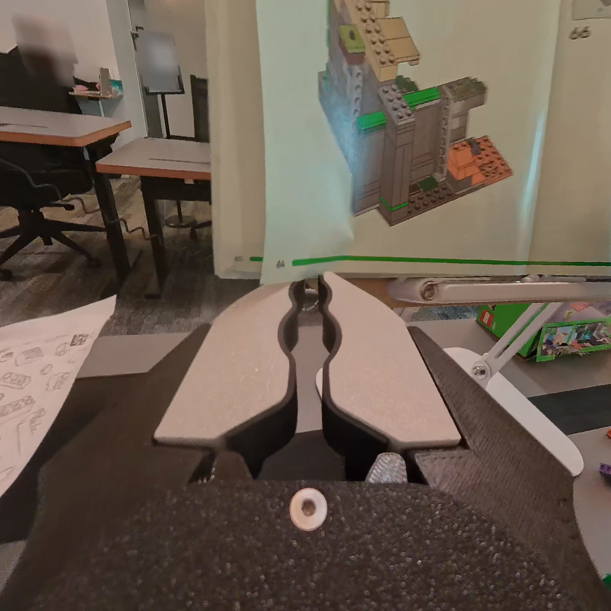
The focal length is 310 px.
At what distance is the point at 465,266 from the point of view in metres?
0.165

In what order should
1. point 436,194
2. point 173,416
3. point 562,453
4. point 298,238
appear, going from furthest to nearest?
1. point 562,453
2. point 436,194
3. point 298,238
4. point 173,416

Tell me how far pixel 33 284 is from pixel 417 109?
2081 mm

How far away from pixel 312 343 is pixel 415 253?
0.247 meters

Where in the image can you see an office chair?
(26, 184)

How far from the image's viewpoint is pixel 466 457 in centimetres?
6.1

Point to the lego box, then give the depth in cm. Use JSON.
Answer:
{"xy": [566, 335], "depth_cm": 38.8}

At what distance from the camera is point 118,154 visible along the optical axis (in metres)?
1.322

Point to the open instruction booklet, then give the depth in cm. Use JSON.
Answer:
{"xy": [423, 109], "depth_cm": 14.9}

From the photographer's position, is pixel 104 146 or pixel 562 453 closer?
pixel 562 453

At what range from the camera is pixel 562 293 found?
0.627 ft

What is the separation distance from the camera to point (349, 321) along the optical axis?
9.6 cm

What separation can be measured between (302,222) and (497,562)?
118 mm

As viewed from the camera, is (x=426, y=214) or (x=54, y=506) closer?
(x=54, y=506)

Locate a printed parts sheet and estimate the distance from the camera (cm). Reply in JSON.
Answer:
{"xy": [6, 406], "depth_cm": 21.1}

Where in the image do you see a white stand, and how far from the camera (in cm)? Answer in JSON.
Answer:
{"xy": [522, 289], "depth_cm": 18.3}

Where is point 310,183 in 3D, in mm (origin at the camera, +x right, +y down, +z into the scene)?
(2, -54, 135)

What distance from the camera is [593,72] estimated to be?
0.172 metres

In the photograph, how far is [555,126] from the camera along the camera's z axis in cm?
17.9

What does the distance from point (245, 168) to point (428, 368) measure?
123 millimetres

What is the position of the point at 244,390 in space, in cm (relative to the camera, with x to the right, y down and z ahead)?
(-1.4, 2.0, 7.4)

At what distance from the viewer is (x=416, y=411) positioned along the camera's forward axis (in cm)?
6.9
